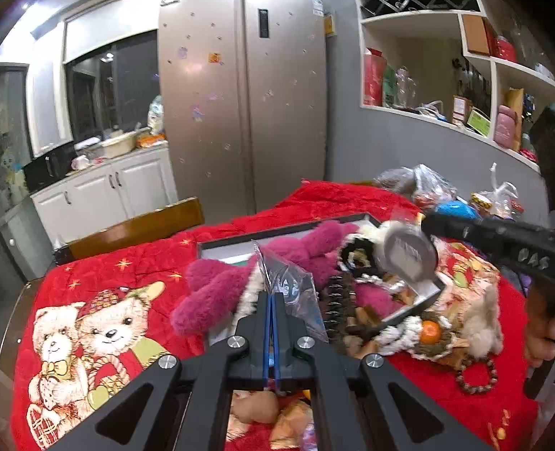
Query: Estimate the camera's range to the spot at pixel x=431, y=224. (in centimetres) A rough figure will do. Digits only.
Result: 13
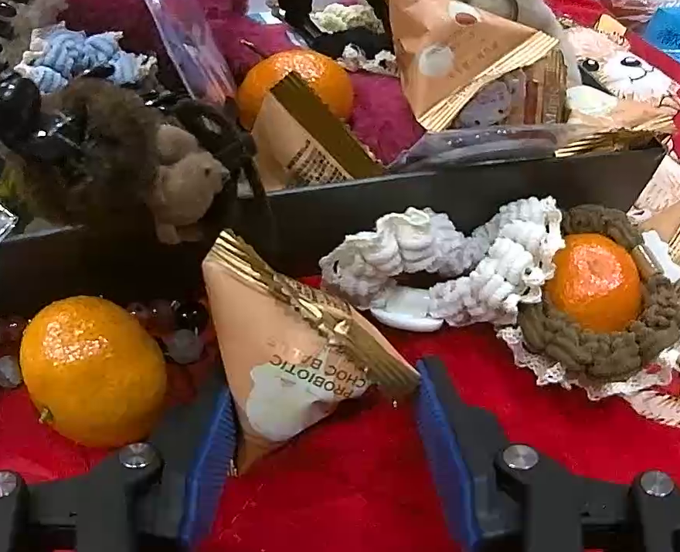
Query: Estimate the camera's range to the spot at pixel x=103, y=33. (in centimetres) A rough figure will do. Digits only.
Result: 13
